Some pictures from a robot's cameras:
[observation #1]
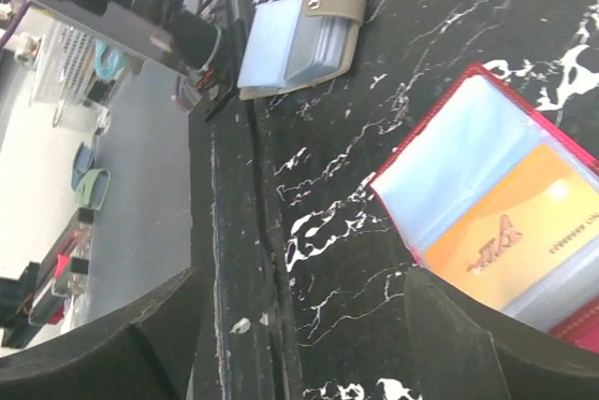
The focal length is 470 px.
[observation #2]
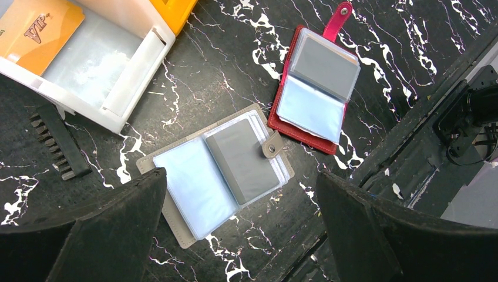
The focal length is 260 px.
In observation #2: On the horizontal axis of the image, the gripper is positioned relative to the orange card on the right.
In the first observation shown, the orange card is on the right.
